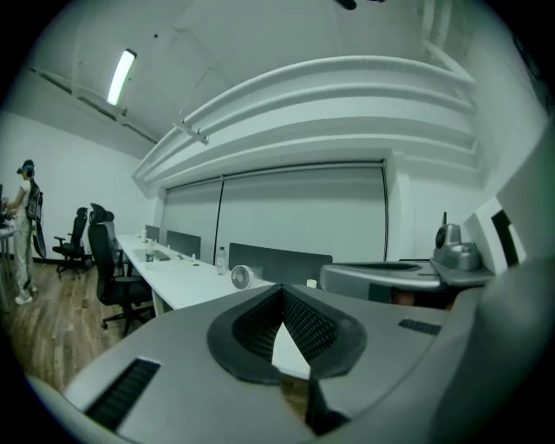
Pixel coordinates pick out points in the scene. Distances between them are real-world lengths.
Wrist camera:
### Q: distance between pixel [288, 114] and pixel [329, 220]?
101.2 centimeters

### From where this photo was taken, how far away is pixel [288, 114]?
97.6 centimeters

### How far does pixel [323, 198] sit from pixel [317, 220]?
20.5 centimeters

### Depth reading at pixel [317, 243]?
106.6 centimeters

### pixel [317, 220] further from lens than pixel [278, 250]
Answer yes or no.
yes

